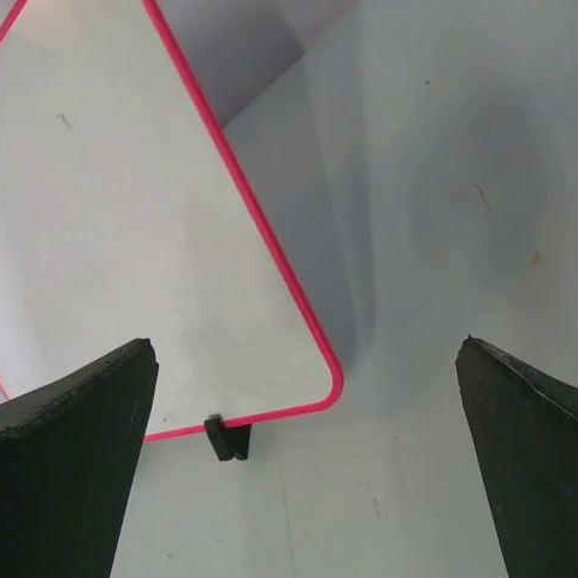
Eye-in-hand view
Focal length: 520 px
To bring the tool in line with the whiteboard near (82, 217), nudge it left.
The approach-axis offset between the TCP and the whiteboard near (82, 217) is 0.178 m.
